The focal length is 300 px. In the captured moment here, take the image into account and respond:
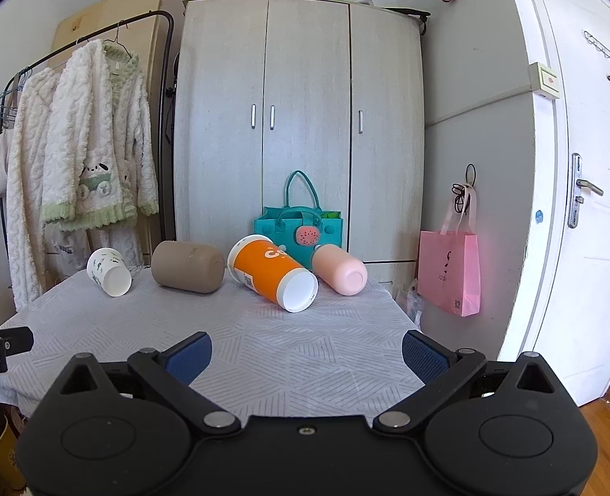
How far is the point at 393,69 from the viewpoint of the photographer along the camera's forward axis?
1.088m

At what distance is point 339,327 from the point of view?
35.6cm

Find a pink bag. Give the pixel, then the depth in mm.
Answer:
(449, 272), 911 mm

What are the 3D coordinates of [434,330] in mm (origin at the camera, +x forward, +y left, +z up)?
(1109, -536, -336)

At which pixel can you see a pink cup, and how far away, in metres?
[340, 269], 0.441 metres

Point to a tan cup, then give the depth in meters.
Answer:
(188, 267), 0.413 meters

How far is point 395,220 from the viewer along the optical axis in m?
1.252

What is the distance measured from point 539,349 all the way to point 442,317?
0.424m

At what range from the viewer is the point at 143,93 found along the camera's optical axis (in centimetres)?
90.2

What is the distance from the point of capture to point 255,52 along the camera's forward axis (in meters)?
0.991

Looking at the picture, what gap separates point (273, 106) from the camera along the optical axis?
106.1cm

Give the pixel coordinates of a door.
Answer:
(584, 208)

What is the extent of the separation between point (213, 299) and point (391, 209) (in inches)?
39.02

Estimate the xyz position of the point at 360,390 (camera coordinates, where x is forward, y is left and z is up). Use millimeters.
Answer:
(237, -49, -125)

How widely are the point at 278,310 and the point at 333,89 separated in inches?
39.77

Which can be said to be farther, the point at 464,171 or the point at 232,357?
the point at 464,171

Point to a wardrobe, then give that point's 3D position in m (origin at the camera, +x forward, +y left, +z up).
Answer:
(298, 141), at (1.110, 0.024, 0.418)

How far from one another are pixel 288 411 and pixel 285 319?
0.538 feet

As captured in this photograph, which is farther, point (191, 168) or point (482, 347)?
point (191, 168)

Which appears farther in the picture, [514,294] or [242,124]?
[242,124]

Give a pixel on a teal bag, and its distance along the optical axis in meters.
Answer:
(298, 224), 0.974 meters

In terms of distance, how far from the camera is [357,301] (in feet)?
1.429

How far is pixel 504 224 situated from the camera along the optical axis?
28.38 inches
